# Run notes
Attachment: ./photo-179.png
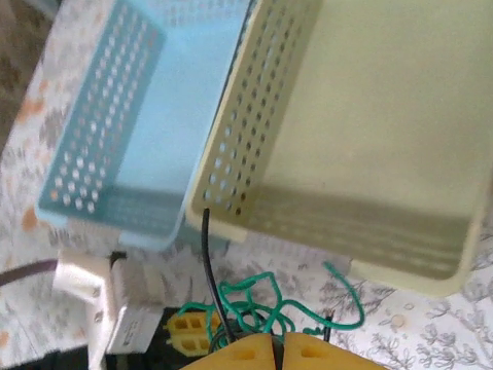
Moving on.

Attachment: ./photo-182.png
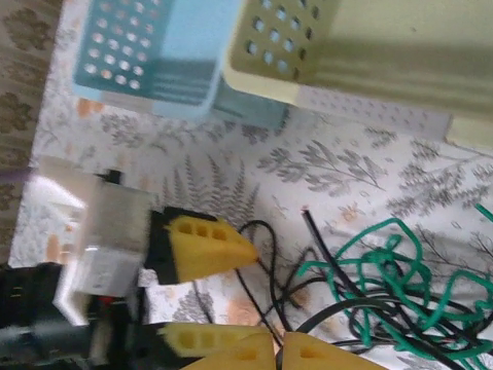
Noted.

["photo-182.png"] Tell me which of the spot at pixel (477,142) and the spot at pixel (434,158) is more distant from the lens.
the spot at pixel (434,158)
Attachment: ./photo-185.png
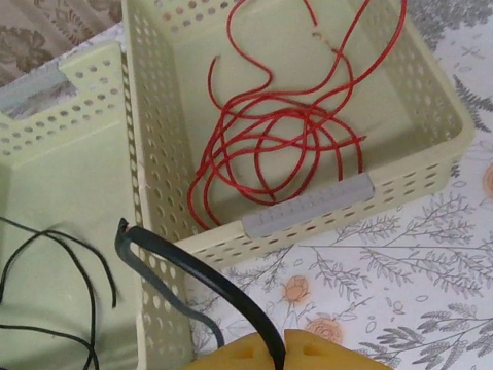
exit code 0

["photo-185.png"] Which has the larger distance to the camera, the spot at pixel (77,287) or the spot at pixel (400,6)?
the spot at pixel (77,287)
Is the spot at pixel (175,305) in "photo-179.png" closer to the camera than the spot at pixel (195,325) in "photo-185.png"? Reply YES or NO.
NO
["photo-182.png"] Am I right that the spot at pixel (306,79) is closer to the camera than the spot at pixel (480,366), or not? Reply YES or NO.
NO
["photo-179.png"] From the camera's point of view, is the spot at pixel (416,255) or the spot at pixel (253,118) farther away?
the spot at pixel (253,118)
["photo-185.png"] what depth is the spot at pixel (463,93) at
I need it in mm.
316 millimetres
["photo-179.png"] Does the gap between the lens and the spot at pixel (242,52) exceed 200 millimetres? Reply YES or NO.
YES
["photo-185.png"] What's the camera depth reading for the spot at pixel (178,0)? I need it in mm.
414 millimetres
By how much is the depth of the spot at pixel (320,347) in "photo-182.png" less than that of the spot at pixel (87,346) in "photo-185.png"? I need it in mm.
249 millimetres
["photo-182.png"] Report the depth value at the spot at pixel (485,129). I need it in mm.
144 millimetres
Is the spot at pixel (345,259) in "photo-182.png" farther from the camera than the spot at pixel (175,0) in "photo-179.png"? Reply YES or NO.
NO
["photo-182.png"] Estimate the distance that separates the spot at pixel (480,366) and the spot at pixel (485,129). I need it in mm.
131 millimetres
